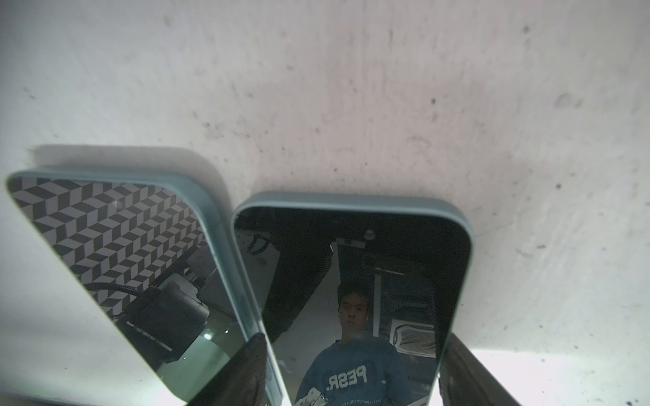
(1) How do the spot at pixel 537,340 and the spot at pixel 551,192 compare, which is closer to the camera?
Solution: the spot at pixel 551,192
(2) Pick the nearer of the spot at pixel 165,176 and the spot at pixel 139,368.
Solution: the spot at pixel 165,176
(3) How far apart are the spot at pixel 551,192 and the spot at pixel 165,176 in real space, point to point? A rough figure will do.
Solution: 109 mm
